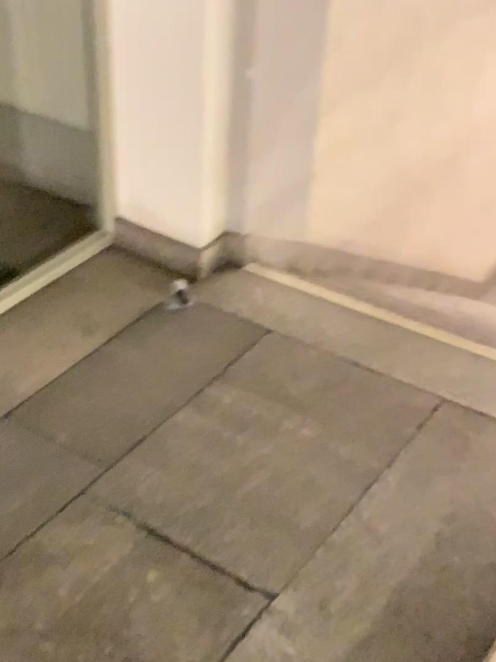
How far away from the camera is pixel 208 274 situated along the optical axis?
3.23 metres

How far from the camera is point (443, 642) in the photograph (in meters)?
2.01

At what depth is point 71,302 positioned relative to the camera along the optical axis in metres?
3.02

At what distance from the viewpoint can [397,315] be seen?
3.28 meters

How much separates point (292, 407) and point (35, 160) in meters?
1.45

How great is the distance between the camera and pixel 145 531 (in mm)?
2240

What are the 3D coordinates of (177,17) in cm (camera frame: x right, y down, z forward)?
(-20, -89, 278)

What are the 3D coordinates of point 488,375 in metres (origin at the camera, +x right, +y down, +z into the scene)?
(0.68, 0.13, 2.79)

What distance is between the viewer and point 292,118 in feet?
11.4

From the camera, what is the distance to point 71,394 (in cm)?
265

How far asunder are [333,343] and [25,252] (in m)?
1.14

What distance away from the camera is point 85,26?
311cm

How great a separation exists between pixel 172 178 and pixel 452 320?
1.15 m

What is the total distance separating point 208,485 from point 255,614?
407 millimetres

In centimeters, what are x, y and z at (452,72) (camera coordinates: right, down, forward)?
(94, -119, 462)

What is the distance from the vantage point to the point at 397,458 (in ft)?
8.17
